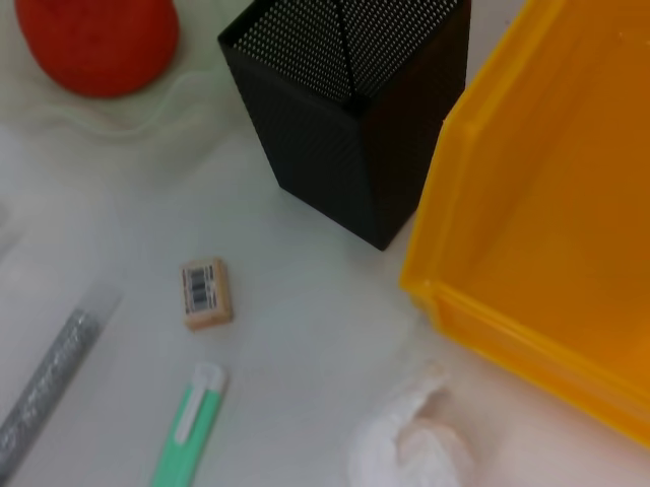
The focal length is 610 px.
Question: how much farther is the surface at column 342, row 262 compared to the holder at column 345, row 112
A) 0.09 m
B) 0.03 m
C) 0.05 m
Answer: A)

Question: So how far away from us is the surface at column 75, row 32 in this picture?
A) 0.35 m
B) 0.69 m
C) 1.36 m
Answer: A)

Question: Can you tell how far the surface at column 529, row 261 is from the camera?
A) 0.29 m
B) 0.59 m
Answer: A)

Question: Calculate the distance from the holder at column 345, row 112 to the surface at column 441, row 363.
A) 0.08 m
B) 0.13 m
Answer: B)

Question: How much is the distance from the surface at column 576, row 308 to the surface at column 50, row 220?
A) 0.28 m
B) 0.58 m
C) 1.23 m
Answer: A)

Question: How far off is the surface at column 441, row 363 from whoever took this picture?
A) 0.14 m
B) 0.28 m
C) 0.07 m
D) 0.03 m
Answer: B)

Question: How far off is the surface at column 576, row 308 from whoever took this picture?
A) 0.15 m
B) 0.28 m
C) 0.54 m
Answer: B)

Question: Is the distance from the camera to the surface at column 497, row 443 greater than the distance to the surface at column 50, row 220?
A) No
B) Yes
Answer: A)

